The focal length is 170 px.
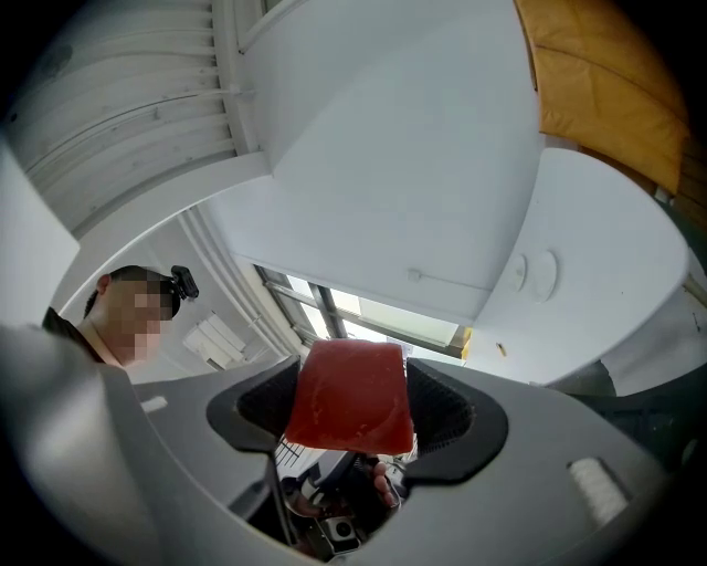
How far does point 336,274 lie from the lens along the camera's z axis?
1.522 meters

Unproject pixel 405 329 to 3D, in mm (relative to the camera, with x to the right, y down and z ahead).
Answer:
(672, 695, 2072)

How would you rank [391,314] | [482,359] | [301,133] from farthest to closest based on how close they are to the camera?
[391,314] > [301,133] > [482,359]

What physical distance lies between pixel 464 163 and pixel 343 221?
2.632 ft

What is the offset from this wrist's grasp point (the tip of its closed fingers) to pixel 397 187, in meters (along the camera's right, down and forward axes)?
(0.234, -0.531, 0.705)

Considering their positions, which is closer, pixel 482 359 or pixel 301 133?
pixel 482 359

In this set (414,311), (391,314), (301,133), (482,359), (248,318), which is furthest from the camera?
(248,318)

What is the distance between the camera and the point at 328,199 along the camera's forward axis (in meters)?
1.067

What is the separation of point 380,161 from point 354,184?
0.690ft

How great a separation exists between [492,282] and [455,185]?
60.4 cm

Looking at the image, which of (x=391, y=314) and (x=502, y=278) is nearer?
(x=502, y=278)

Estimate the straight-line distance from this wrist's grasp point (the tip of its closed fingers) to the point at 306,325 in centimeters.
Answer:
421.6

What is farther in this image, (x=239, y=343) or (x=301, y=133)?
(x=239, y=343)

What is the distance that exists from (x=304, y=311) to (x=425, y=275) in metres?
2.956

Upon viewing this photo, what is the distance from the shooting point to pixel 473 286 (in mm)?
916

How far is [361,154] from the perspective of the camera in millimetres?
783

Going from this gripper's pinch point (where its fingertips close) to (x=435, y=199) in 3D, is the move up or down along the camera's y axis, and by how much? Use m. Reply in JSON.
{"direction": "up", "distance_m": 0.445}

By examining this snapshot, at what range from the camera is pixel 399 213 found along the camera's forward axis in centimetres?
90.1

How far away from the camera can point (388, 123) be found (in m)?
0.622

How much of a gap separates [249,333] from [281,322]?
1.067 metres

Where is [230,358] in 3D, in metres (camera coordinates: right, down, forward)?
(-3.295, 2.172, 3.553)

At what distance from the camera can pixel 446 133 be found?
537mm

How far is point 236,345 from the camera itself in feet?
12.171

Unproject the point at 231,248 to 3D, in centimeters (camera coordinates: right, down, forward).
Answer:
(-226.4, -52.9, 263.5)

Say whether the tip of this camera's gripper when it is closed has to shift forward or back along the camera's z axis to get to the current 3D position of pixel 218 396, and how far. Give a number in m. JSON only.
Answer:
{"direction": "back", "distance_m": 0.056}

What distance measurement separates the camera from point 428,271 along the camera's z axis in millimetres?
1029

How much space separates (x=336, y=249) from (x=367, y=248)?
0.950ft
